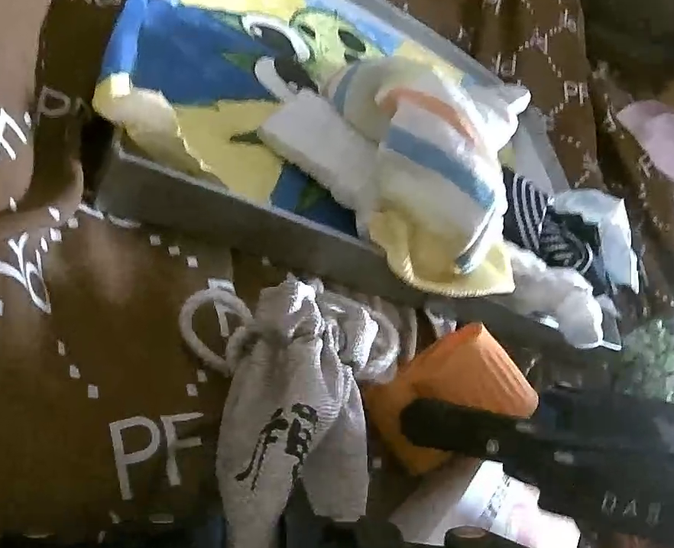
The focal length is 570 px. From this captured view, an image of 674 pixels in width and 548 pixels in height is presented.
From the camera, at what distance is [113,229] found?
8.08 inches

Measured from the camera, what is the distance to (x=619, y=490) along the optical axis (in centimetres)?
16.5

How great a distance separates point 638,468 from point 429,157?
147 mm

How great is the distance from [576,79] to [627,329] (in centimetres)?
29.5

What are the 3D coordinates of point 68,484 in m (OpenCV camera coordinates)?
(-0.073, 0.056, 0.136)

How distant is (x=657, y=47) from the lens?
70.2cm

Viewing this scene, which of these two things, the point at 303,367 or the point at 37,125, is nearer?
the point at 303,367

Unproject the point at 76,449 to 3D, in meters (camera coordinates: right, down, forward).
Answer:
(-0.074, 0.049, 0.144)

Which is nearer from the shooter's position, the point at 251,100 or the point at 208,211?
the point at 208,211

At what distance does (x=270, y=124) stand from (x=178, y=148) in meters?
0.104

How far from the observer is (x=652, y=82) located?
2.392ft

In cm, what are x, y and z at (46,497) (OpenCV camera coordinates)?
(-7.5, 5.7, 12.6)

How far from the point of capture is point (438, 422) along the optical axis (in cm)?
20.5

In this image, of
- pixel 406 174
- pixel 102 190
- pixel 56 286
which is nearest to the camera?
pixel 56 286

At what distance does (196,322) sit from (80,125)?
0.303 ft

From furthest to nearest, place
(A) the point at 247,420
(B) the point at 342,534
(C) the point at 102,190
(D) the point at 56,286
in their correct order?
(C) the point at 102,190
(D) the point at 56,286
(A) the point at 247,420
(B) the point at 342,534

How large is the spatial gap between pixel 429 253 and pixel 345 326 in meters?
0.074

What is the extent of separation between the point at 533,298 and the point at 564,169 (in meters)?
0.256

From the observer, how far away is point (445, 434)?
0.665 ft

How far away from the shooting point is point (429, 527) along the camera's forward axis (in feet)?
0.600

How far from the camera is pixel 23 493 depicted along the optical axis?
0.120 m

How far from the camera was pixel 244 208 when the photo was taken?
21.5 cm

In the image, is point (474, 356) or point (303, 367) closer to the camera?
point (303, 367)
